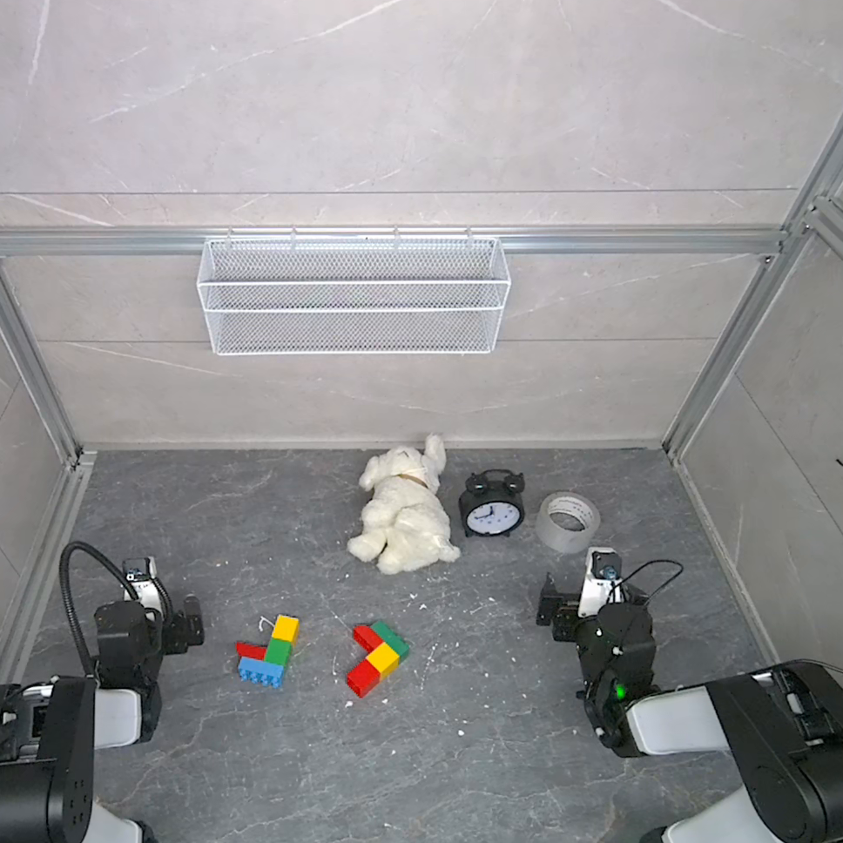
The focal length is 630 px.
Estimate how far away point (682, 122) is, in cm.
83.3
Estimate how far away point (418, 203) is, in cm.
90.5
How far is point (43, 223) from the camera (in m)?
0.928
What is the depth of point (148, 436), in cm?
126.0
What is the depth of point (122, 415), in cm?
121.3
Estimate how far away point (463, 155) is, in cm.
85.6
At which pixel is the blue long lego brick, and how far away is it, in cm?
(254, 670), 91.5 cm
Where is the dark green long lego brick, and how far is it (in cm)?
(387, 637), 94.7 cm
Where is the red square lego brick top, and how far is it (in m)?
(364, 677), 0.913 m
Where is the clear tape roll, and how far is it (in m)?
(567, 522), 1.113 m
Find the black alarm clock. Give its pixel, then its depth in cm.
(491, 502), 103.7 cm
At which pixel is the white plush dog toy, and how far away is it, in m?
(405, 529), 0.988 m
